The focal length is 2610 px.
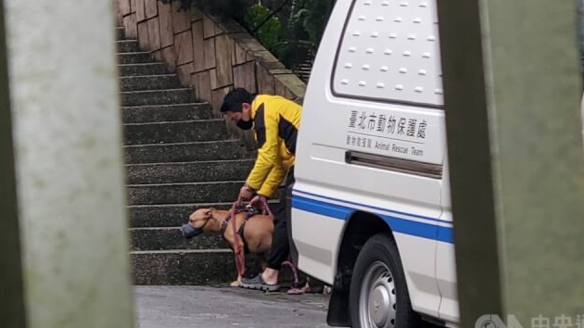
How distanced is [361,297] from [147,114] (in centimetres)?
1361

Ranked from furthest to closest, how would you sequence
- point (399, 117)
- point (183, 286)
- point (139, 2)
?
point (139, 2), point (183, 286), point (399, 117)

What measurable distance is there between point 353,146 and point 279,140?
7.05 metres

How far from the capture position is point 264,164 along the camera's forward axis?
71.9 ft

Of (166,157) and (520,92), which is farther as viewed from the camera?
(166,157)

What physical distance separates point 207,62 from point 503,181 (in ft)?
85.5

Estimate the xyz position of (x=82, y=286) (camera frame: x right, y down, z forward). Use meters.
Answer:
(-0.20, 0.11, 2.44)

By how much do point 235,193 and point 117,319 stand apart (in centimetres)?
2251

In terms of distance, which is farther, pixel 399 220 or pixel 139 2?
pixel 139 2

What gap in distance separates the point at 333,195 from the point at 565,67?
41.0 feet

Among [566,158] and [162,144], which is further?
[162,144]

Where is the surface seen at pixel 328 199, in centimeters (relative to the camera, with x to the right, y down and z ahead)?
(21, 21, 1512)

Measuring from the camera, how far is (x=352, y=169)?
1463 cm

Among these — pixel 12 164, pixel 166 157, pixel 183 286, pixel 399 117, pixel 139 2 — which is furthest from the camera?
pixel 139 2

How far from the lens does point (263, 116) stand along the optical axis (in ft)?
70.8

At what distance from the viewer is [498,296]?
253 cm

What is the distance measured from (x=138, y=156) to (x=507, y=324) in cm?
2422

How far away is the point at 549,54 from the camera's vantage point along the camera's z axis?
2549 millimetres

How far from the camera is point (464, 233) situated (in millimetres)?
2596

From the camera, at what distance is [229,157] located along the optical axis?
86.6ft

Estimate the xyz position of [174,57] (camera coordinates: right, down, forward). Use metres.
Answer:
(-1.35, -1.22, 30.00)

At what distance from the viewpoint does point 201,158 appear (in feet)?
87.0

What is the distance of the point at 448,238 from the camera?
12.7 meters
